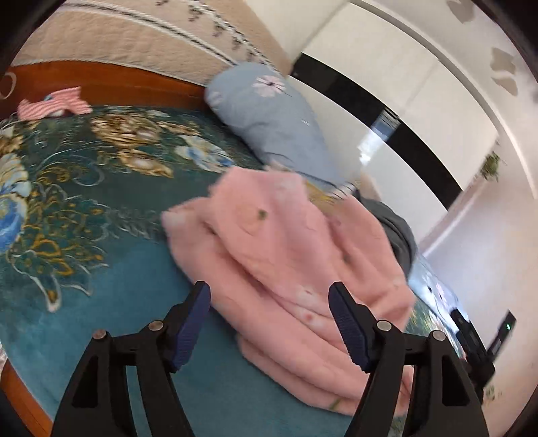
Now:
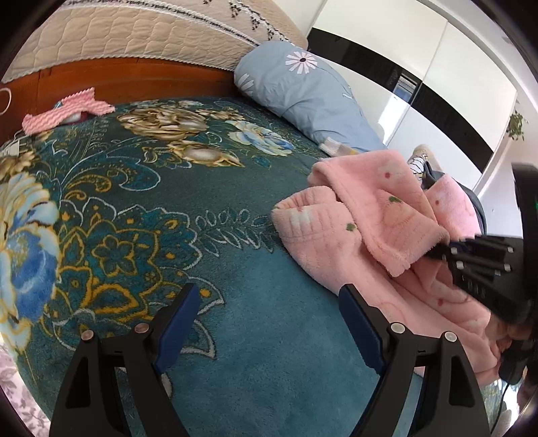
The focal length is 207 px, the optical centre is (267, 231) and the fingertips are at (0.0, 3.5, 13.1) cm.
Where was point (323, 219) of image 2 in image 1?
[192, 222]
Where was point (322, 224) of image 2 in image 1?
[191, 226]
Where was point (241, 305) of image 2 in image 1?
[119, 271]
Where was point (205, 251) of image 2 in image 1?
[111, 233]
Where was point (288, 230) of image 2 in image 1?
[167, 228]
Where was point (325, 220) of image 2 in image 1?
[194, 223]
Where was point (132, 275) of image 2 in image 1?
[62, 237]
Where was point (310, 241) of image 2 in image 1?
[179, 239]
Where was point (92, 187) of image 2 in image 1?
[56, 176]
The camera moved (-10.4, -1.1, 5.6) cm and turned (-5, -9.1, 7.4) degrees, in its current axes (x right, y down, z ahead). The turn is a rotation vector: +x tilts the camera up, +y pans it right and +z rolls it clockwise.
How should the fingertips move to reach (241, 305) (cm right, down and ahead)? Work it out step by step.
Match in image 1: (119, 271)
Lens distortion: too large to triangulate
Estimated depth ≈ 14.5 cm
Right of the camera ≈ -2.0 cm
Down from the camera ≈ 5.5 cm
From the fingertips = (right, down, depth) - fingertips = (-2.0, 5.5, 14.5) - (0.0, 3.5, 13.1) = (-2.0, 2.0, 1.4) cm
Between the fingers? no
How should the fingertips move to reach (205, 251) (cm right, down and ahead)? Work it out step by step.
Match in image 1: (111, 233)
Lens distortion: too large to triangulate
Estimated depth ≈ 16.9 cm
Right of the camera ≈ -5.3 cm
Down from the camera ≈ 1.7 cm
From the fingertips = (right, down, depth) - fingertips = (-5.3, 1.7, 16.9) - (0.0, 3.5, 13.1) = (-5.3, -1.8, 3.8) cm
Between the fingers? no
